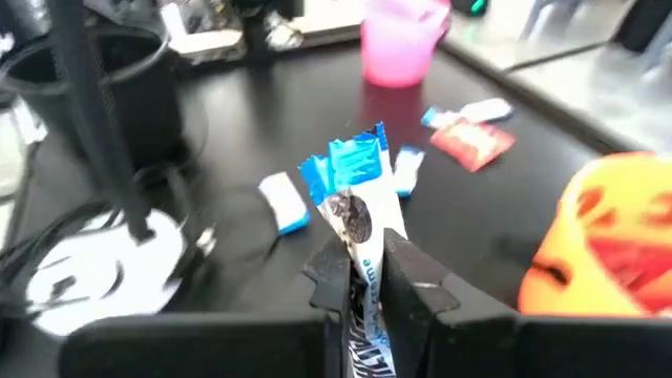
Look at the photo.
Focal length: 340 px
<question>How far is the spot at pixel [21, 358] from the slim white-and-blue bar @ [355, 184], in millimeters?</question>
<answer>355</answer>
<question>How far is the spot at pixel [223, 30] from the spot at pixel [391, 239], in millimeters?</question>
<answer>786</answer>
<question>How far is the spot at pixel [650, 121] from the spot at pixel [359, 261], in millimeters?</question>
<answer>2779</answer>
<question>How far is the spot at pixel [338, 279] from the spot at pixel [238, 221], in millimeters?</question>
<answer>337</answer>
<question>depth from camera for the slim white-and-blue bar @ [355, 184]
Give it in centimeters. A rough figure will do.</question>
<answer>9</answer>
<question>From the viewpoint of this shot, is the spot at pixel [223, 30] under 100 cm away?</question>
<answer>yes</answer>
